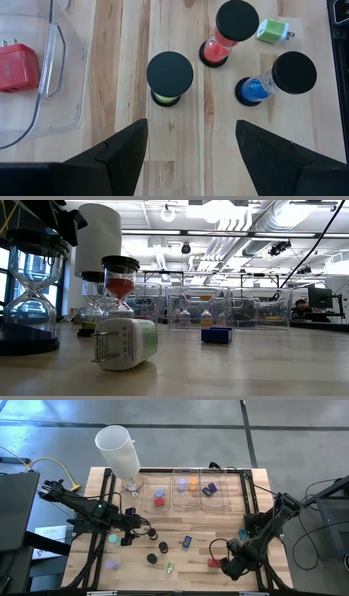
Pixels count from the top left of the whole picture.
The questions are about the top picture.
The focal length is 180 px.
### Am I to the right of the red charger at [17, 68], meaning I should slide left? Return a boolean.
true

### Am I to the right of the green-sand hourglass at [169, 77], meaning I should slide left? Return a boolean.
true

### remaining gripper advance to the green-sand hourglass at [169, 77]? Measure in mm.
approx. 73 millimetres

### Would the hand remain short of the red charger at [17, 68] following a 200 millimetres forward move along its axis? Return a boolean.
false

